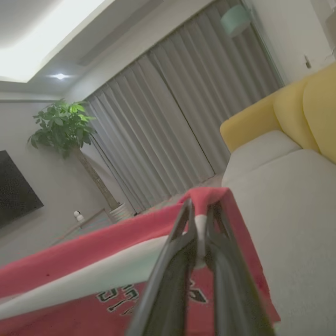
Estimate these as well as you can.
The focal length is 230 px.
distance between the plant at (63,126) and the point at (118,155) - 1.04 m
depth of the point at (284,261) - 0.46 m
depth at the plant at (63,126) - 3.24 m
